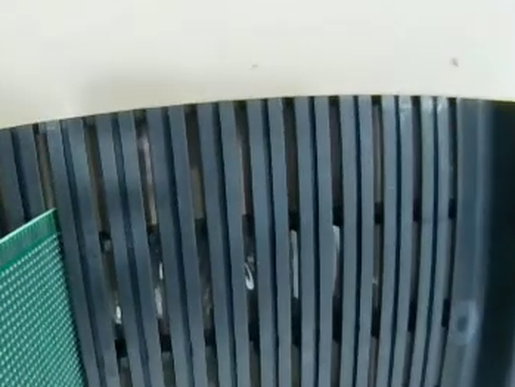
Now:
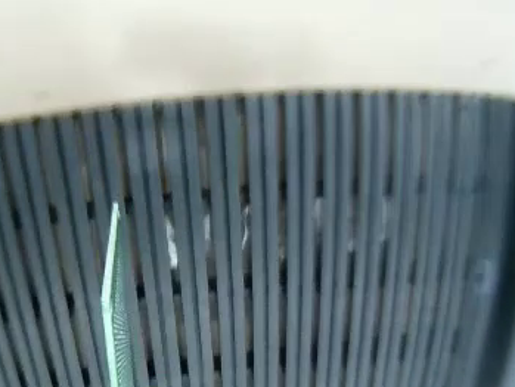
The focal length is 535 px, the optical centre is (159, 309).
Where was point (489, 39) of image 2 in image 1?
[454, 34]
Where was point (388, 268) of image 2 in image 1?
[344, 318]
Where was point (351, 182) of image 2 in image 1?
[290, 213]
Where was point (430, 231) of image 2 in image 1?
[395, 270]
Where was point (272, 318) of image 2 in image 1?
out of view
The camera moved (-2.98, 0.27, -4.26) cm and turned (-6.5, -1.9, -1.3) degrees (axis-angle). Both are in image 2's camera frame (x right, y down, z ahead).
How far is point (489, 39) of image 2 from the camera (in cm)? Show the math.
Match in image 1: (454, 34)
Lens distortion: too large to triangulate
Depth ≈ 19.4 cm
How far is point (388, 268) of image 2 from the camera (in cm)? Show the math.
Match in image 1: (344, 318)
Lens distortion: too large to triangulate
Depth ≈ 22.7 cm
